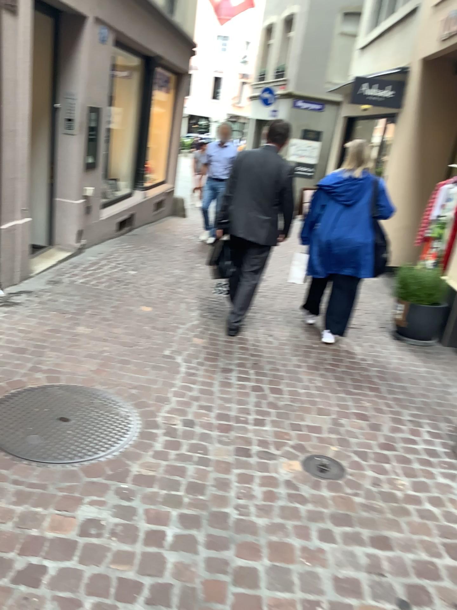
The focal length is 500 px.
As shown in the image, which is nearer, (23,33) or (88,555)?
(88,555)

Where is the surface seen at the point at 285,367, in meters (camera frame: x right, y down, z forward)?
(0.41, 0.48, 3.54)

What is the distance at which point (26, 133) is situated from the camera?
405 centimetres

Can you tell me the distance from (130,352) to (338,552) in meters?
1.93

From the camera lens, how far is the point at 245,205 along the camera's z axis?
382cm

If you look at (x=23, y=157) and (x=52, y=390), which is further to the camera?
(x=23, y=157)

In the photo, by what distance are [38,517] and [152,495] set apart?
43 cm

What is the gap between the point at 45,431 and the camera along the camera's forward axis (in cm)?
232

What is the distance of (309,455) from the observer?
8.13 feet

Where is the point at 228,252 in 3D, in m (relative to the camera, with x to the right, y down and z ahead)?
(0.01, -0.36, 3.94)

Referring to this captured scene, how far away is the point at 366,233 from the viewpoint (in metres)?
3.84

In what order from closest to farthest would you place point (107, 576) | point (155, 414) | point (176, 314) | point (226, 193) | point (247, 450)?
point (107, 576), point (247, 450), point (155, 414), point (226, 193), point (176, 314)

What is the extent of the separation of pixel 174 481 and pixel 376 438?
3.87 ft

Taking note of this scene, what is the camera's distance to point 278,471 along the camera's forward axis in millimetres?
2307

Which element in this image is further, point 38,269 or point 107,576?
point 38,269

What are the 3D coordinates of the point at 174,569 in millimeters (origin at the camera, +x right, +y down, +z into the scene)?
(-179, 899, 1672)

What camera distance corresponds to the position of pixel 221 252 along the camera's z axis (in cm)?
396

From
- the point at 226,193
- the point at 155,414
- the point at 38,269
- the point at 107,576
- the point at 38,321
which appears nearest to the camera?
the point at 107,576

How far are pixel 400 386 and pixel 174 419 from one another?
169 cm

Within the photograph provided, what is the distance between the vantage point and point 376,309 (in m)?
4.86

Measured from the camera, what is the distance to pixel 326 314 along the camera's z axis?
4.20 meters

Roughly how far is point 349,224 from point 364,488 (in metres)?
2.17

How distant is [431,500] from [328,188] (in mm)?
2429
